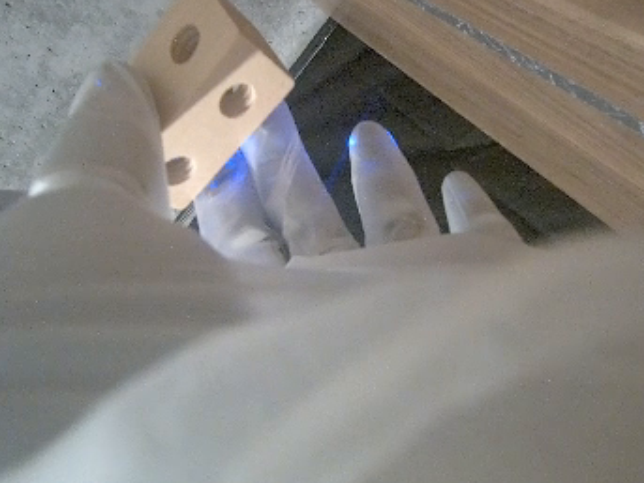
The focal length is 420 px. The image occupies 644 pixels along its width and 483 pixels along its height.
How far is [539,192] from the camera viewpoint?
0.519 meters

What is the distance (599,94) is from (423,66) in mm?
303

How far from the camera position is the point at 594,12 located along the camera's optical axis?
19.8 cm

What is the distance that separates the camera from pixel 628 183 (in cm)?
33.3

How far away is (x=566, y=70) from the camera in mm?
263

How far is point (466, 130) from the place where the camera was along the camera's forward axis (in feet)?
1.935

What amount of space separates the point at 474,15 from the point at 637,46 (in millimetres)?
133

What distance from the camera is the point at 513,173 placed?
0.542m

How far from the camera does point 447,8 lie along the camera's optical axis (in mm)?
328

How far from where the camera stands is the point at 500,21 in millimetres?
278

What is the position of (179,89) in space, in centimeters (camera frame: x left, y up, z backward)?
(3.9, 3.8, -11.4)

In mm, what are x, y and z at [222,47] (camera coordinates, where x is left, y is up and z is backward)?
(26, 47, -110)

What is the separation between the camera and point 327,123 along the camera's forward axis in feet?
2.436

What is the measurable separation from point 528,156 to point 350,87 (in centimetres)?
34.5

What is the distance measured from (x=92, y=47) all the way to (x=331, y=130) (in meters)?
0.397

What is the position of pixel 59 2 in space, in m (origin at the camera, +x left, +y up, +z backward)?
(0.375, 0.313, -0.593)
